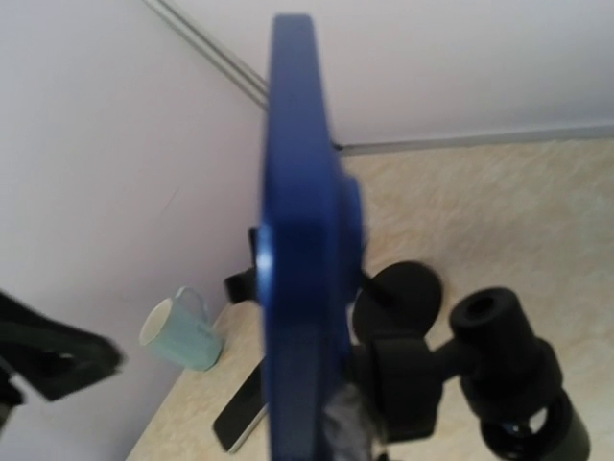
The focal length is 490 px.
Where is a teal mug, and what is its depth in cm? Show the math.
Location: (184, 338)
Edges: (153, 308), (221, 349)
Size in the image = sqrt((221 - 153)**2 + (349 - 308)**2) = 79 px
Real size ~ 12.5 cm
Depth = focal length * real size / size in the image = 490 * 12.5 / 79 = 77.5 cm
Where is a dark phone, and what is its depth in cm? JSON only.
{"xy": [237, 420], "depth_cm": 59.8}
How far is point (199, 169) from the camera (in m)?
0.851
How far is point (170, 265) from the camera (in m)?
0.838
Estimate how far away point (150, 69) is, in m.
0.794
